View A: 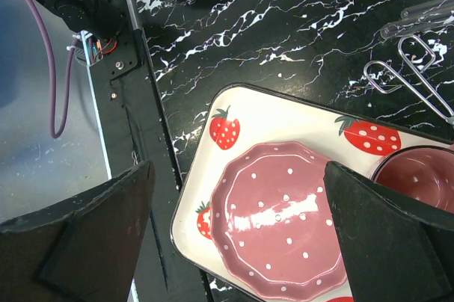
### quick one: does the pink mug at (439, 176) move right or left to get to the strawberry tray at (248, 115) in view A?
left

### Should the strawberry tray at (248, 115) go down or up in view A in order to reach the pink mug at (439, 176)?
down

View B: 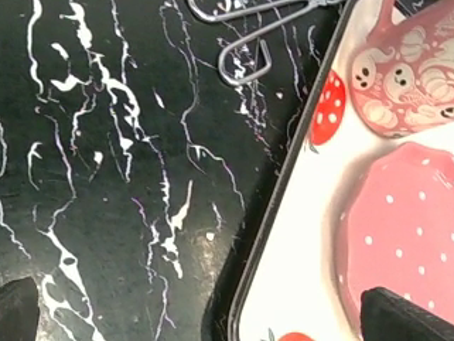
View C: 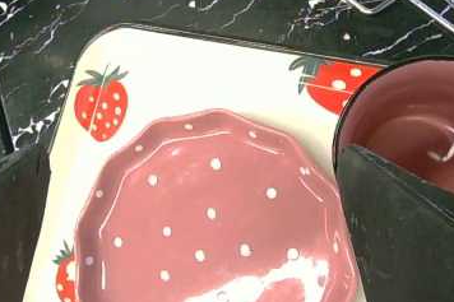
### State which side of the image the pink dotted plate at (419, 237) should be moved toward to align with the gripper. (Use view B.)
left

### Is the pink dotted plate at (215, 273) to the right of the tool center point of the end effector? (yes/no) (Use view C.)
yes

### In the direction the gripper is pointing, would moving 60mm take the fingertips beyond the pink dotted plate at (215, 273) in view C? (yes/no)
yes

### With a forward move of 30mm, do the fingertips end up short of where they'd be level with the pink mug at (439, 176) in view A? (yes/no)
yes

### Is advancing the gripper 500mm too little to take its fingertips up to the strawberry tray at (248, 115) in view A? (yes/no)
no

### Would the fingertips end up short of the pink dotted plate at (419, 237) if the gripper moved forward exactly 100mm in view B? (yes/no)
yes

